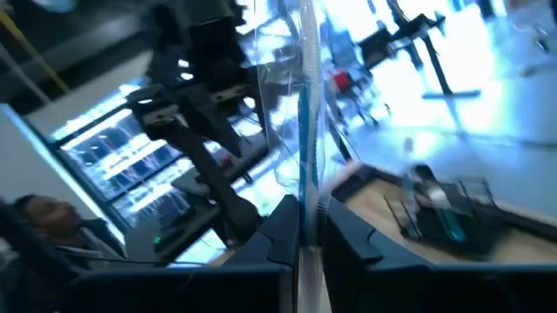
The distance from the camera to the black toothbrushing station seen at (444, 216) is 46 cm.
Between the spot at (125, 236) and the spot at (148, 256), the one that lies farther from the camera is the spot at (125, 236).
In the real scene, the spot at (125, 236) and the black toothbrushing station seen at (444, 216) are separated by 134 cm, point to point.
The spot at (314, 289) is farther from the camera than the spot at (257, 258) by 4 cm.
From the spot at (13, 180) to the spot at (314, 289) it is 398 cm.
